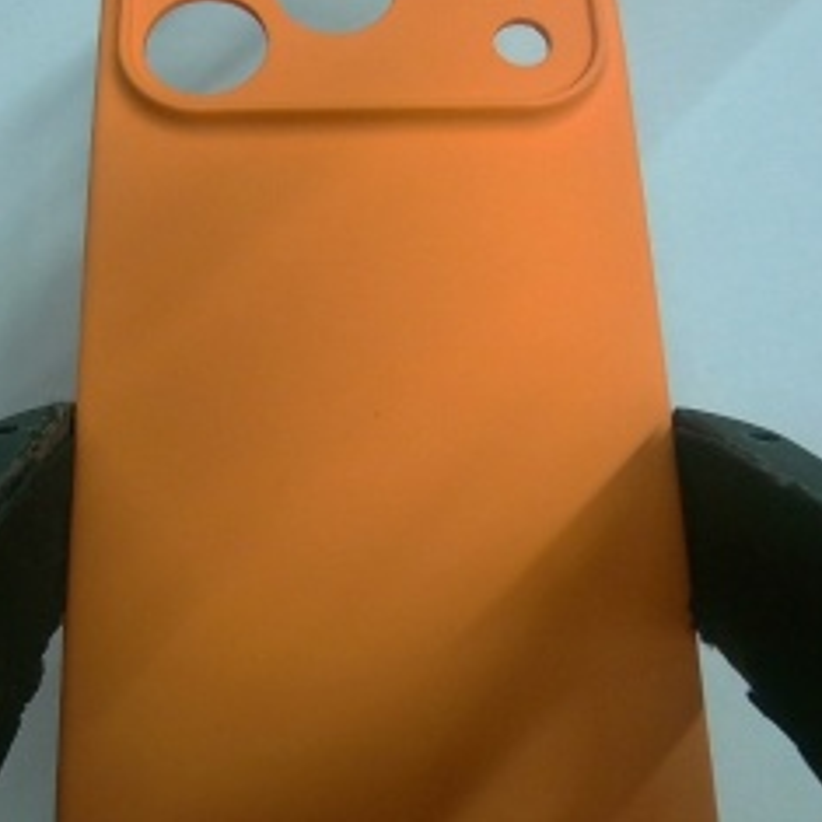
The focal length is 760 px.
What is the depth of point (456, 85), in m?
0.10
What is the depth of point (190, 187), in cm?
9.3
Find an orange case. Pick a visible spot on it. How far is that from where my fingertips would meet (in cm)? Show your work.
Where the fingertips would meet: pixel (369, 453), depth ≈ 11.4 cm
Orange case: pixel (383, 641), depth ≈ 8.1 cm
Forward = object depth - fingertip depth = 8.1 - 11.4 = -3.3 cm
Right of the fingertips ≈ -0.1 cm
Down from the fingertips ≈ 1.8 cm
Total distance = sqrt(forward^2 + right^2 + down^2) = sqrt((-3.3)^2 + (-0.1)^2 + 1.8^2) = 3.8 cm
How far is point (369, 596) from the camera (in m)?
0.08
